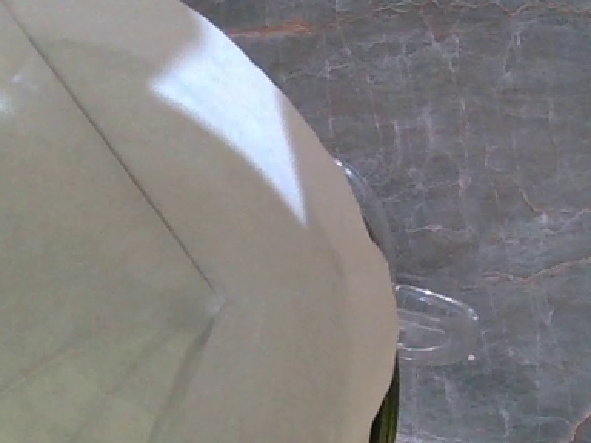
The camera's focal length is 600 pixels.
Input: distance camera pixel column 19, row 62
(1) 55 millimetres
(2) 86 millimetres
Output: (2) 86 millimetres
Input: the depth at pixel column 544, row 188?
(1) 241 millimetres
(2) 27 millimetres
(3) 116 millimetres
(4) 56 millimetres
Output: (1) 241 millimetres
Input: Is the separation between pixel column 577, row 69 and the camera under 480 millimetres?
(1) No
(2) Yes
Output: (2) Yes
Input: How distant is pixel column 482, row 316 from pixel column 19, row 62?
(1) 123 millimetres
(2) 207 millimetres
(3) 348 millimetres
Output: (2) 207 millimetres
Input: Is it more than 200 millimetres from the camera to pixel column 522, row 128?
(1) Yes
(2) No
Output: (1) Yes
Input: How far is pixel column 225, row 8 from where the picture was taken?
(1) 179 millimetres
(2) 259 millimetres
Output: (2) 259 millimetres
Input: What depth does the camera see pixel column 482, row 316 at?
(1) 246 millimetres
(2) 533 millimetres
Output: (1) 246 millimetres
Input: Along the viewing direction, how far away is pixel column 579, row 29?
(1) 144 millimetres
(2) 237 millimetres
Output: (2) 237 millimetres
